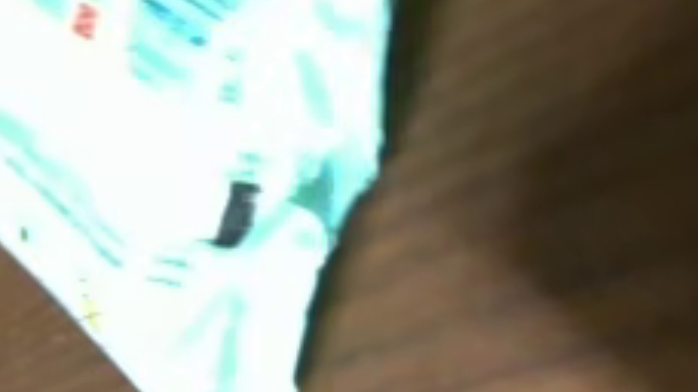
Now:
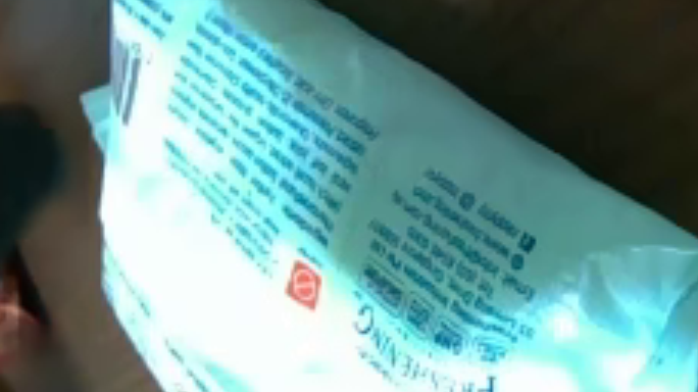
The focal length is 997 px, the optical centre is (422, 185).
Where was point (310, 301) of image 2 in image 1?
[89, 33]
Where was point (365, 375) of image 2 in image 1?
[131, 86]
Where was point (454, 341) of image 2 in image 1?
[206, 39]
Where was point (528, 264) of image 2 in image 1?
out of view
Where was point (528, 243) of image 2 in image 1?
out of view
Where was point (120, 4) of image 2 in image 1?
out of view
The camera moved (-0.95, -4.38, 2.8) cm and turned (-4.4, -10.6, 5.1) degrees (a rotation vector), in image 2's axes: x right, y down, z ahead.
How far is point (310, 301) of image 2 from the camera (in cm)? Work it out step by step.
Match in image 1: (89, 33)
Lens distortion: small
Without the rotation = (89, 33) rotated by (4.4, 10.6, -5.1) degrees = (266, -17)
Disparity in y = -17 - 301 = -318 px
Pixels from centre = -17 - 185 = -202 px
Depth = (focal length * move down - pixels from centre * move ahead) / disparity = (997 * (-4.38) - (-202) * 2.8) / (-318) = (-4366.86 - (-565.6)) / (-318) = -3801.26 / (-318) = 12.0 cm
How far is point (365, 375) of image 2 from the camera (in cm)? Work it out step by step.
Match in image 1: (131, 86)
Lens distortion: small
Without the rotation = (131, 86) rotated by (4.4, 10.6, -5.1) degrees = (310, 30)
Disparity in y = 30 - 375 = -345 px
Pixels from centre = 30 - 185 = -155 px
Depth = (focal length * move down - pixels from centre * move ahead) / disparity = (997 * (-4.38) - (-155) * 2.8) / (-345) = (-4366.86 - (-434)) / (-345) = -3932.86 / (-345) = 11.4 cm
